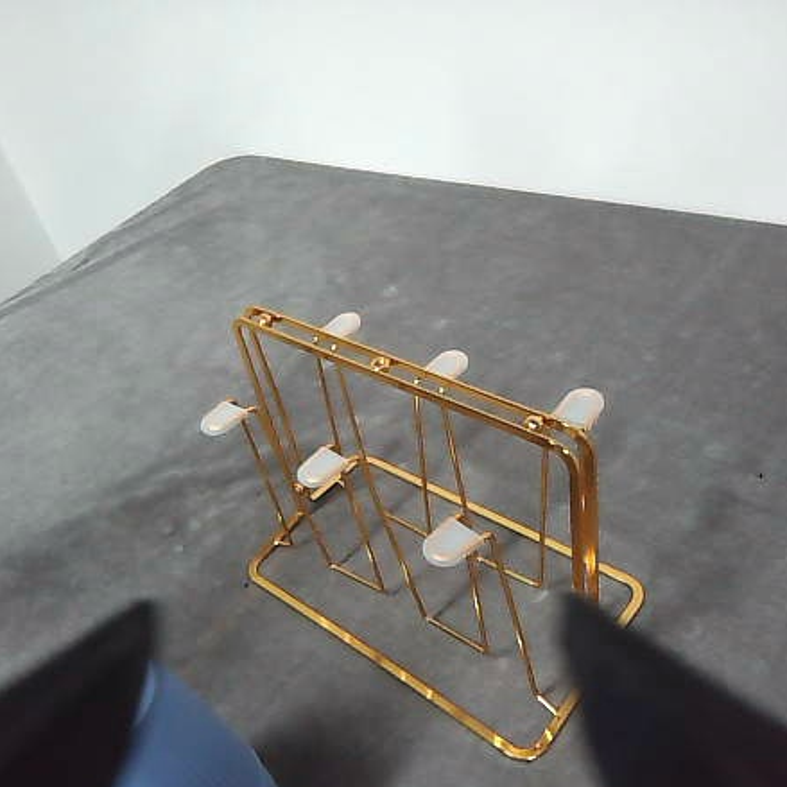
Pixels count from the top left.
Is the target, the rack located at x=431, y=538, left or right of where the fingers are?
Right

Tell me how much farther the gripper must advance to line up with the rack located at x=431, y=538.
About 20.0 centimeters

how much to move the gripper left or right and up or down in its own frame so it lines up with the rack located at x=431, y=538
Right: 3.2 centimeters, down: 9.7 centimeters

